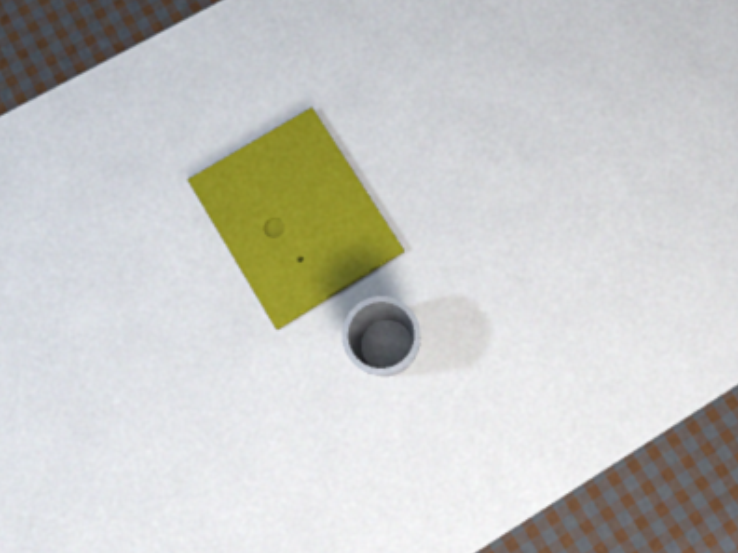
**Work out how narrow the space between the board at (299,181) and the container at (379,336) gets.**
0.039 metres

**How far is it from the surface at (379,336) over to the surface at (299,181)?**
0.172 metres

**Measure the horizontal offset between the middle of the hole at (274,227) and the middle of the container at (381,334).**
0.158 metres

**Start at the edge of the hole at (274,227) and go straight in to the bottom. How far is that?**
0.005 metres

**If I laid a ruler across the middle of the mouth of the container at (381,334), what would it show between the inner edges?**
0.056 metres

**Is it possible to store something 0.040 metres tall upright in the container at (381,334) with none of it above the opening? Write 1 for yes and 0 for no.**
1

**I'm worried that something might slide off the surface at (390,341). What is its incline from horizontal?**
0 degrees

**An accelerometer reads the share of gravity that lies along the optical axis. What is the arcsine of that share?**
78 degrees

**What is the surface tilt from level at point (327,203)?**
0 degrees

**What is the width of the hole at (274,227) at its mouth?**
0.020 metres

